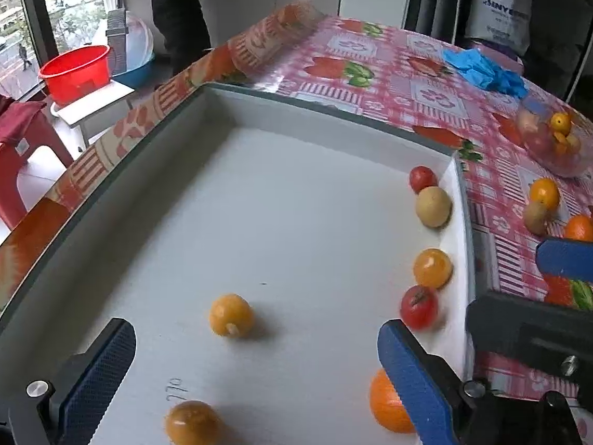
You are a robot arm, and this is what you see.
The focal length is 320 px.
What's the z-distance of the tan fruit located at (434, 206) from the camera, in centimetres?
18.2 centimetres
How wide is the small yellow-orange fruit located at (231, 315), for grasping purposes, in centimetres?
2.1 centimetres
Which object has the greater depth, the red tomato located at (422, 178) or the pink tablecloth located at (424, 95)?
the pink tablecloth
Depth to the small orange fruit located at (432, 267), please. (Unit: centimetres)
15.8 centimetres
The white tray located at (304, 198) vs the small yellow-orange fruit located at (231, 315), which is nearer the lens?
the small yellow-orange fruit
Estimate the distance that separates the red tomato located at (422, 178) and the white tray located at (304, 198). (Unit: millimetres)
88 millimetres
